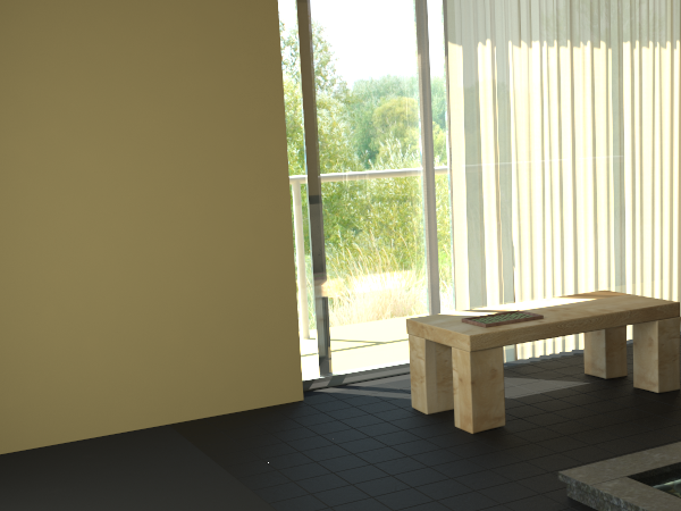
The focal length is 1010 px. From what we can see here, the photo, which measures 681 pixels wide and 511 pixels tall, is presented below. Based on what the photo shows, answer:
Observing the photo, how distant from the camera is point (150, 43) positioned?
168 inches

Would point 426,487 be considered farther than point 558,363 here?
No

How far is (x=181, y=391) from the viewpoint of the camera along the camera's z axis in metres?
4.43

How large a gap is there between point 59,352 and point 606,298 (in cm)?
242

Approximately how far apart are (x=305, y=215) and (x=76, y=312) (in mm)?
1168

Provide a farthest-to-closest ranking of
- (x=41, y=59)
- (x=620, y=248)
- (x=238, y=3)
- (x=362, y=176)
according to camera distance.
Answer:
1. (x=620, y=248)
2. (x=362, y=176)
3. (x=238, y=3)
4. (x=41, y=59)

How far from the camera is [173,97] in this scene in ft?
14.2

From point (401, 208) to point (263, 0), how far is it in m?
1.21

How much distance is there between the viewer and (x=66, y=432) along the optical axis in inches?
167

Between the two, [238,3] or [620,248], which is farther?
[620,248]

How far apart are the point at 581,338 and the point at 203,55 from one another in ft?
8.05

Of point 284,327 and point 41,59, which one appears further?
point 284,327

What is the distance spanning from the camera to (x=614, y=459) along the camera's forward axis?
330 centimetres

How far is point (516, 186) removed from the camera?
5.07 meters

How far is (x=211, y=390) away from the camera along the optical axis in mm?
4487

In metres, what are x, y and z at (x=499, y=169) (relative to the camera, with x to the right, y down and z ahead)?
(0.80, -0.43, 5.01)

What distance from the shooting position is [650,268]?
18.0 feet

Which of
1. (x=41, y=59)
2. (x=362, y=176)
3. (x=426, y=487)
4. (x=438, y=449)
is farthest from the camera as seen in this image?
(x=362, y=176)

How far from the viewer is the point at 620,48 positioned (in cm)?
526

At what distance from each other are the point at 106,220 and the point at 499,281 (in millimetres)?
1964

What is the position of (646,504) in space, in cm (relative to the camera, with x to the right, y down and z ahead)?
(90, 73, 287)

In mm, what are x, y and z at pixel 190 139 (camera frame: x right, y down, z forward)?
(-636, -494, 4364)

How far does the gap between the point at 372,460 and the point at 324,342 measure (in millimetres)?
1236
